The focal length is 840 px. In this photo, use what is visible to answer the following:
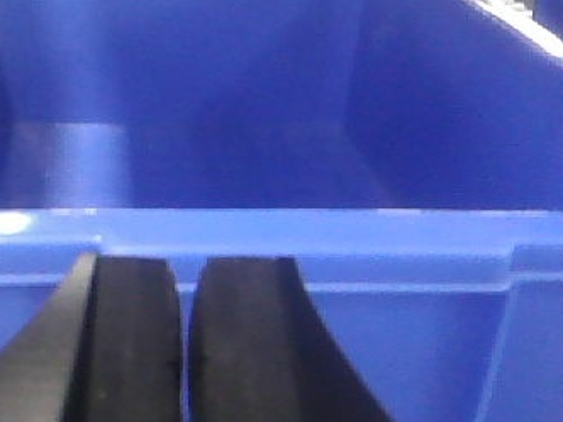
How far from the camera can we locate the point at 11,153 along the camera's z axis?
0.632 meters

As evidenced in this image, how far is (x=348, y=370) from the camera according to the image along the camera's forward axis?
0.097 m

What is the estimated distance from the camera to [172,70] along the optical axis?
2.250 feet

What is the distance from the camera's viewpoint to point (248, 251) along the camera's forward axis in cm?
24.5

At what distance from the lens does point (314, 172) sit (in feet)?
2.164

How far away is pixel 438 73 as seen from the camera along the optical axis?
0.552m

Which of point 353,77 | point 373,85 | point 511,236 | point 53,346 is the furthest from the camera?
point 353,77

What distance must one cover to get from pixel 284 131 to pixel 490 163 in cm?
25.9

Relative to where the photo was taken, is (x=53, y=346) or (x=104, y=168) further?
(x=104, y=168)

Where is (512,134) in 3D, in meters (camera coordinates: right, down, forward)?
(0.120, -0.041, 0.464)

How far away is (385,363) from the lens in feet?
0.952

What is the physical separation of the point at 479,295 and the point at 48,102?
487 mm

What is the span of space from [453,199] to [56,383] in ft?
1.533

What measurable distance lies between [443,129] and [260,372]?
472 millimetres

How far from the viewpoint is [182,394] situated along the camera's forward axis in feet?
0.301

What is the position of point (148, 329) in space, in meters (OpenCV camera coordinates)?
(-0.016, 0.014, 0.099)

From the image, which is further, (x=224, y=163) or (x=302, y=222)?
(x=224, y=163)

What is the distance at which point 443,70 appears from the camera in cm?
54.6

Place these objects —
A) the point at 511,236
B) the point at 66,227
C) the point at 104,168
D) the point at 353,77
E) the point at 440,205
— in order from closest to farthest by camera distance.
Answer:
the point at 66,227
the point at 511,236
the point at 440,205
the point at 104,168
the point at 353,77

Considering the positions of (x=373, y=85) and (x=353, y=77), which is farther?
(x=353, y=77)

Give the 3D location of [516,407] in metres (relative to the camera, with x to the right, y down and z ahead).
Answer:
(0.078, 0.066, 0.312)

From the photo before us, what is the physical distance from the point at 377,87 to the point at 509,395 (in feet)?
1.262

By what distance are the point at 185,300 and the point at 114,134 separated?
0.465 m
